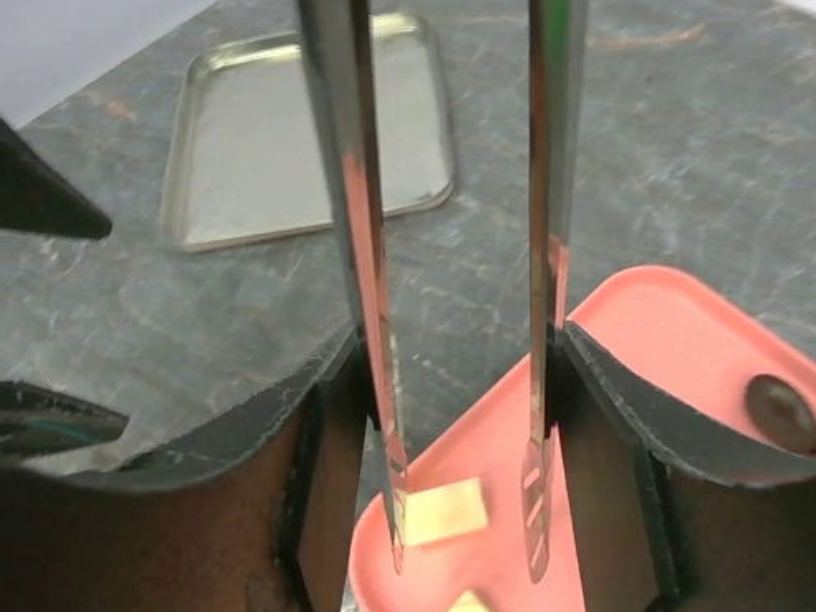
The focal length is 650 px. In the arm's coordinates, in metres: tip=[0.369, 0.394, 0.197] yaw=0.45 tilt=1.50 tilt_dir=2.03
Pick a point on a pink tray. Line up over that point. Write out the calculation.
Pink tray: at (672, 346)
Going straight down, the gripper lands at: (503, 523)
Gap right in the picture ≈ 0.089 m
Gap up in the picture ≈ 0.080 m
Picture right, in the arm's axes = (cos(yaw), sin(yaw)) = (cos(0.45), sin(0.45)) = (0.900, 0.435)
Picture up, in the arm's axes = (-sin(yaw), cos(yaw)) = (-0.435, 0.900)
Move = gap right × picture right + gap up × picture up = 0.089 × (0.900, 0.435) + 0.080 × (-0.435, 0.900) = (0.045, 0.111) m
Goal = tip + move = (0.369, 0.394) + (0.045, 0.111) = (0.414, 0.505) m
Length of the move = √(0.045² + 0.111²) = 0.120 m
Lined up before the move (within 0.02 m)? 0.120 ≥ 0.02, so no
